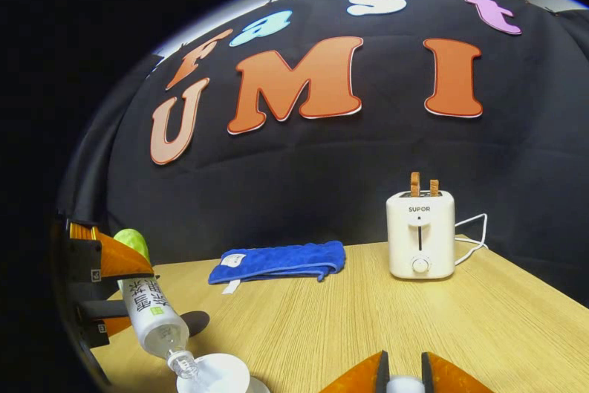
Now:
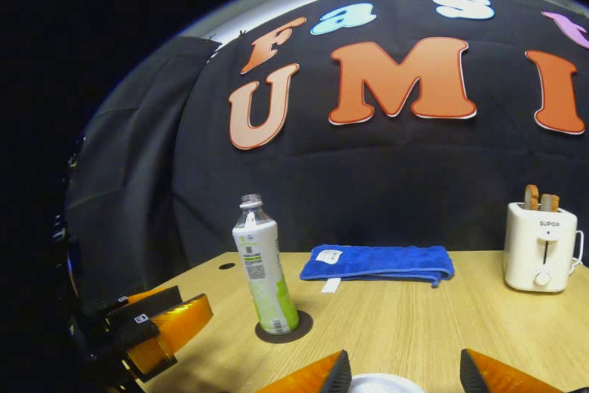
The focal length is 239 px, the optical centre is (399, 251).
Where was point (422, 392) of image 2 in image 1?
[244, 369]
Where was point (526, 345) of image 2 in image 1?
[389, 334]
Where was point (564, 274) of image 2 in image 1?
[449, 259]
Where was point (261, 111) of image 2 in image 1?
[175, 126]
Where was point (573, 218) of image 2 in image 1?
[450, 200]
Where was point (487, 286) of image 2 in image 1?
[373, 277]
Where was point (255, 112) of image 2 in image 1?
[171, 127]
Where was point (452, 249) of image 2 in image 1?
[351, 243]
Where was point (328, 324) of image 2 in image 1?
[220, 321]
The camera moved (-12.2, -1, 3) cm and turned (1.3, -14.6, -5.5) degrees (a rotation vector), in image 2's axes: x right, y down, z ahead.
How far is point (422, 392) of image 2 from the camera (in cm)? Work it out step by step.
In image 1: (244, 369)
Lens distortion: too large to triangulate
Depth by eye ≈ 15.0 cm
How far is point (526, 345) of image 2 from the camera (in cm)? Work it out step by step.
In image 1: (389, 334)
Lens distortion: too large to triangulate
Depth by eye ≈ 26.9 cm
